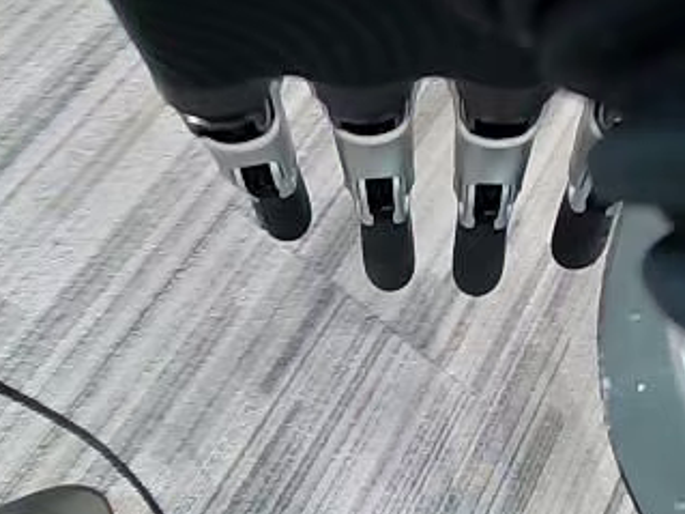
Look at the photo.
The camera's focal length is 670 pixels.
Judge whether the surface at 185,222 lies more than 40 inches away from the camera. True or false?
False
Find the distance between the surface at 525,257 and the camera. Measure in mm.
712 millimeters
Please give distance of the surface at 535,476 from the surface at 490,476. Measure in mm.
57 millimeters
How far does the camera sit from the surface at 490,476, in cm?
61.9 centimeters
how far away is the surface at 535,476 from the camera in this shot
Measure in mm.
639 millimeters
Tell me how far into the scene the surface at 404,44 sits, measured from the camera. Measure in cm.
8.7 centimeters
